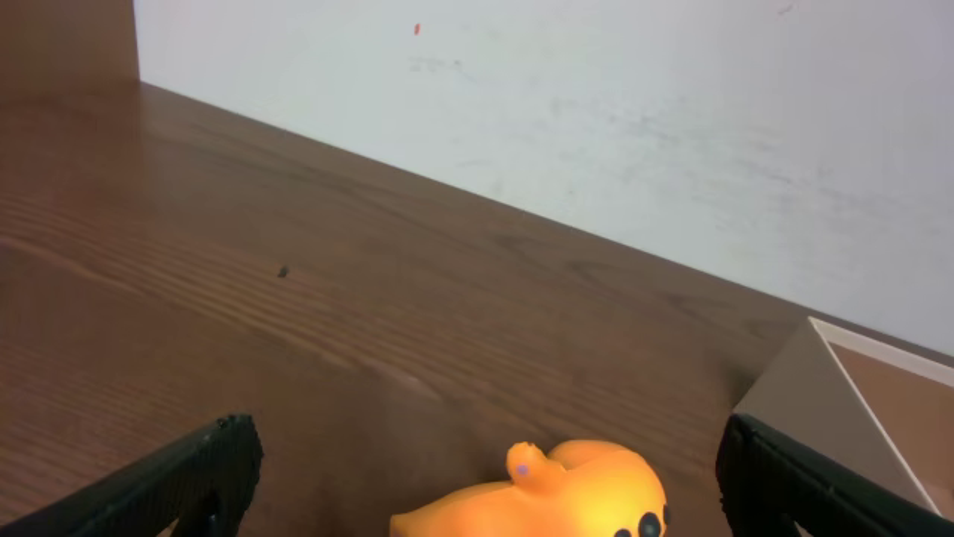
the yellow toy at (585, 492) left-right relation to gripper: Right.
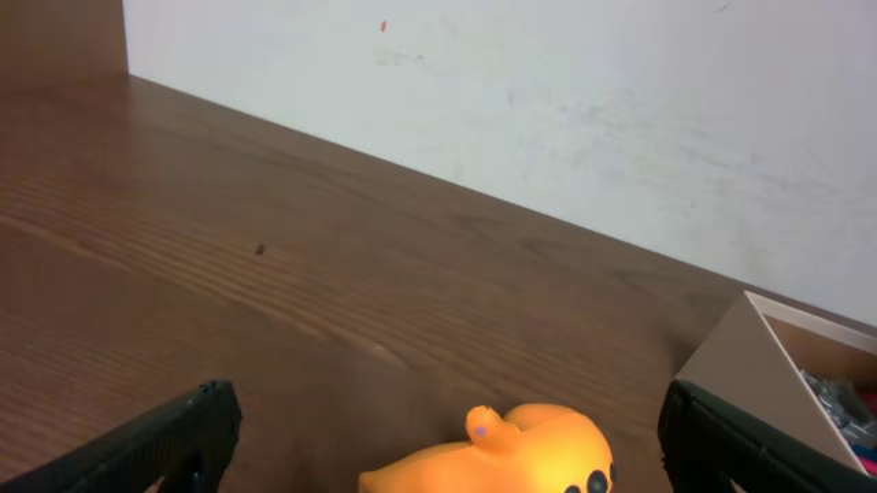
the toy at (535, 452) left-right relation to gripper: Right.
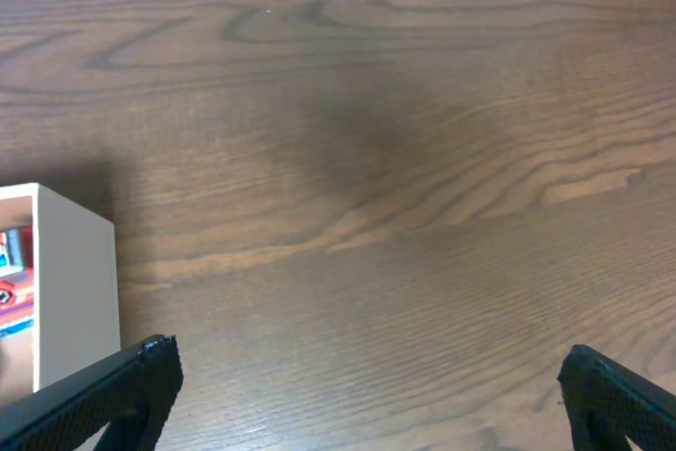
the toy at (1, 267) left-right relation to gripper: Left.
